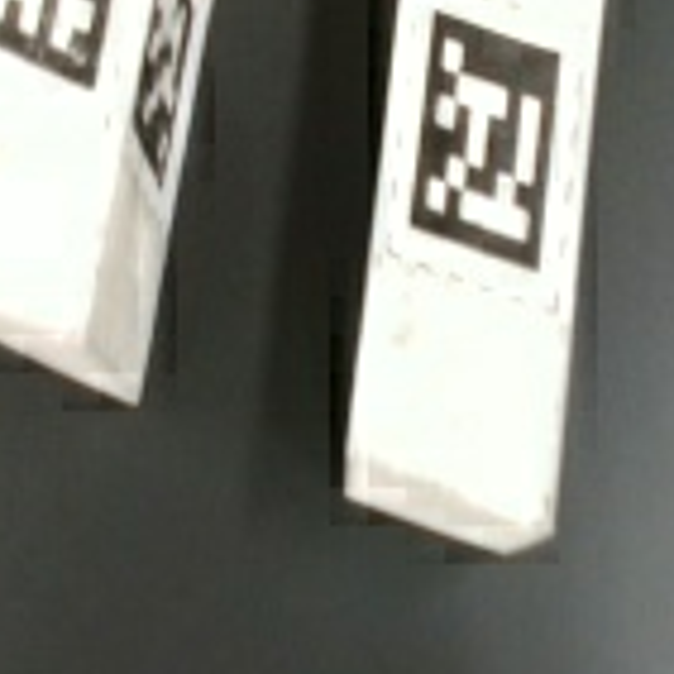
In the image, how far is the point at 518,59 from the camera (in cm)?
11.5

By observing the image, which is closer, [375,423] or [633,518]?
[375,423]

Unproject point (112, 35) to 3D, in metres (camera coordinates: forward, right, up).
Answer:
(0.116, -0.033, 0.025)

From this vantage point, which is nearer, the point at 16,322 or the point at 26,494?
the point at 16,322

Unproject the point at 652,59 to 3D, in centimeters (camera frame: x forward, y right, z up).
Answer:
(14.8, 6.2, 3.1)

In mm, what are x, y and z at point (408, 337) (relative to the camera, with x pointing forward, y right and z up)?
(109, 10, 0)

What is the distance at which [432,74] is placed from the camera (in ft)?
0.376

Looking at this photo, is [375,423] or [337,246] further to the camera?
[337,246]

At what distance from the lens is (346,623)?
13.4 cm

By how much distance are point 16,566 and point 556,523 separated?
0.317 ft

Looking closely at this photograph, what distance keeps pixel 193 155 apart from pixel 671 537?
98 mm

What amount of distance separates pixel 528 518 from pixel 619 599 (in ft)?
0.130

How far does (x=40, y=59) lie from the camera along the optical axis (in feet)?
0.376

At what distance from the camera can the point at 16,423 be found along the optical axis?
5.43 inches

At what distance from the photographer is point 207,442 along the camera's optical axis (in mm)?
138

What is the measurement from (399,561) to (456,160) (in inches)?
1.76

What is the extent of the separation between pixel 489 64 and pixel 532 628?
2.28 inches

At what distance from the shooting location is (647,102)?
0.147 metres

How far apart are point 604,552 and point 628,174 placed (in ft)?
0.137

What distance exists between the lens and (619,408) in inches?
5.49

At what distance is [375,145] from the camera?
14.5 cm
